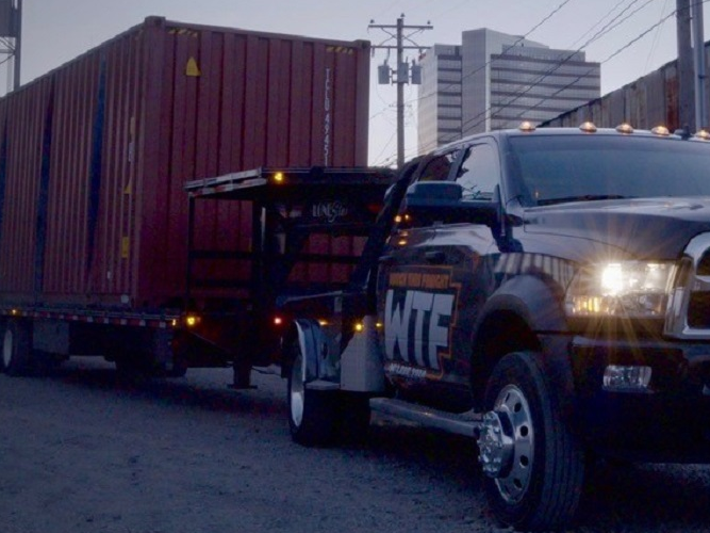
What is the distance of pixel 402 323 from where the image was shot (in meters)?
7.60

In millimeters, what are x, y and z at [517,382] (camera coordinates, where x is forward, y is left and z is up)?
(5818, -708, -503)

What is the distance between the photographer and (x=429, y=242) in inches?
292

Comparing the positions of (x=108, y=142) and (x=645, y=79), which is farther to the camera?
(x=645, y=79)

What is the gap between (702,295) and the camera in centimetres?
525

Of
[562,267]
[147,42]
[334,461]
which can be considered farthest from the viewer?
[147,42]

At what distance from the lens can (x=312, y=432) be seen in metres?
9.33

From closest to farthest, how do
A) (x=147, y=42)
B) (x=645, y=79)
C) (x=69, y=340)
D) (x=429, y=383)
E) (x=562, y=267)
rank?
1. (x=562, y=267)
2. (x=429, y=383)
3. (x=147, y=42)
4. (x=69, y=340)
5. (x=645, y=79)

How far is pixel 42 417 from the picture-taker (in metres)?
11.7

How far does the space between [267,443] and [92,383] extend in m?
7.37

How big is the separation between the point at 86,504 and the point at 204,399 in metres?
7.19

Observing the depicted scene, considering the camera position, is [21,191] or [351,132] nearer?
[351,132]

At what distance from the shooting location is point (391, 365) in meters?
7.83

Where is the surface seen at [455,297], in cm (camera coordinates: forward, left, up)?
(677, -50, -16)

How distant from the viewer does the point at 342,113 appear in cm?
1347

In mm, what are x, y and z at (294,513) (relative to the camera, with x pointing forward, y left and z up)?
(6588, 293, -1199)

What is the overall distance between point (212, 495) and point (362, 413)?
2.34 m

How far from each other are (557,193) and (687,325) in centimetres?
166

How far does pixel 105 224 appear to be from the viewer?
1369 cm

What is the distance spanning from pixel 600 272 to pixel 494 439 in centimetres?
98

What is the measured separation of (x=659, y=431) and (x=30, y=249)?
496 inches

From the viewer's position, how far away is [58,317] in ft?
50.3
